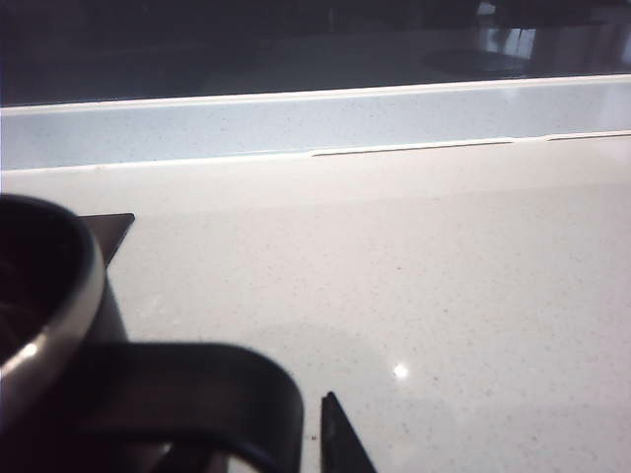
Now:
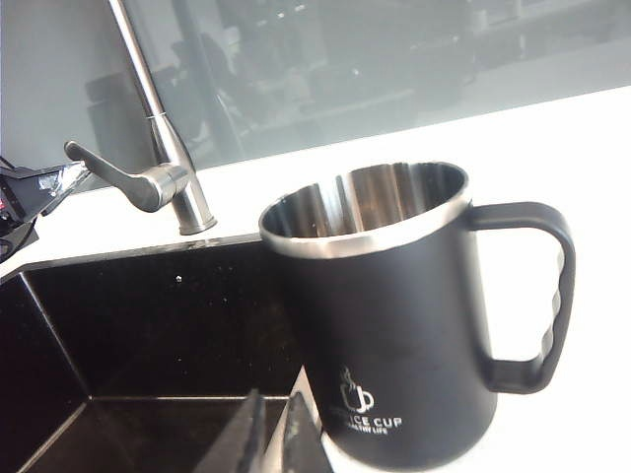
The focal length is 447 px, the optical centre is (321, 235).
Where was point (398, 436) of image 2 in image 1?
out of view
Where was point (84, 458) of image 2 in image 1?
out of view
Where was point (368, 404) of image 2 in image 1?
out of view
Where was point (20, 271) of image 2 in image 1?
out of view
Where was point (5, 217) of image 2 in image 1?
out of view
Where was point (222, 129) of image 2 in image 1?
out of view
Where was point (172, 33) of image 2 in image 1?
out of view
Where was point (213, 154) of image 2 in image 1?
out of view
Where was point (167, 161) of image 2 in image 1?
out of view
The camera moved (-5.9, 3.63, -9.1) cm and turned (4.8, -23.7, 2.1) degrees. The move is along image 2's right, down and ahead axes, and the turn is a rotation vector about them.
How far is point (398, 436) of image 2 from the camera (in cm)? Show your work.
Match in image 1: out of view, so can't triangulate
Depth: about 17.2 cm
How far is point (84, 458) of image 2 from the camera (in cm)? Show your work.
Match in image 1: out of view, so can't triangulate
Depth: about 51.2 cm
